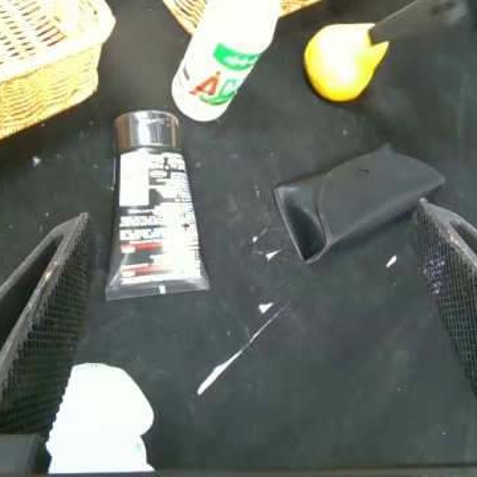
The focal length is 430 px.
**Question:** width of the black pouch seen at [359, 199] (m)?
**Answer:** 0.067 m

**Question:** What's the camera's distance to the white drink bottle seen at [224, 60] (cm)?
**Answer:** 30.8 cm

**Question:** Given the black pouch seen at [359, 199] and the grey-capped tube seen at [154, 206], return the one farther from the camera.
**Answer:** The black pouch

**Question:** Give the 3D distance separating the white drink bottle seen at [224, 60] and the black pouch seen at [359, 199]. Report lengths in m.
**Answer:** 0.166 m

